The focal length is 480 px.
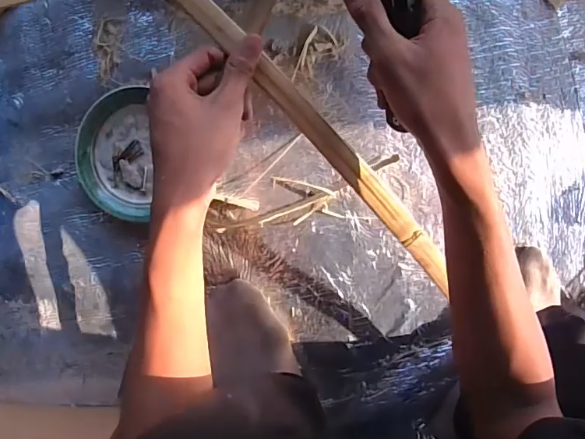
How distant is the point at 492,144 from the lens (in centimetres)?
45.3

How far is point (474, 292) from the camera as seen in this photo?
13.07 inches

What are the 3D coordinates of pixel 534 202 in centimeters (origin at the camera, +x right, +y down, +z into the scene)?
(26.2, -1.6, 46.8)

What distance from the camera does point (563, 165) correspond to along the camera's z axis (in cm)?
45.6

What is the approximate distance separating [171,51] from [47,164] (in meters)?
0.19

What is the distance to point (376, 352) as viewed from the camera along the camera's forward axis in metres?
0.51

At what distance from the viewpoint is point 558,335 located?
44.3 centimetres

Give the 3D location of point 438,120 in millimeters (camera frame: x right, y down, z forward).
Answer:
(94, -61, 290)

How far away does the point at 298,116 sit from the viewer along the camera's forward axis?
1.216 ft

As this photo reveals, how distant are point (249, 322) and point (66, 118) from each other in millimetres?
289

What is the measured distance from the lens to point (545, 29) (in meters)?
0.43

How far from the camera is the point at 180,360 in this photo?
1.151 ft

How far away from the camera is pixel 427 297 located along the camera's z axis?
19.23 inches

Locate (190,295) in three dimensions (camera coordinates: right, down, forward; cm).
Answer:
(-7.6, 5.8, 34.9)
